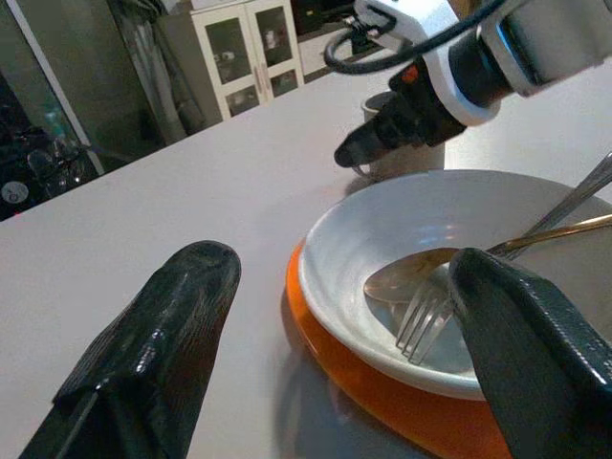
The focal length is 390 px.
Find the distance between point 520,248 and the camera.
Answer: 21.2 cm
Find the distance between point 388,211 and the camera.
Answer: 26.0 cm
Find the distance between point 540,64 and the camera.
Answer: 21.4 cm
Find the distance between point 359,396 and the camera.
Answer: 19.4 cm
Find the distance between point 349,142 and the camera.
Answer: 34.0 cm
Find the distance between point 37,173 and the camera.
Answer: 69.7 cm
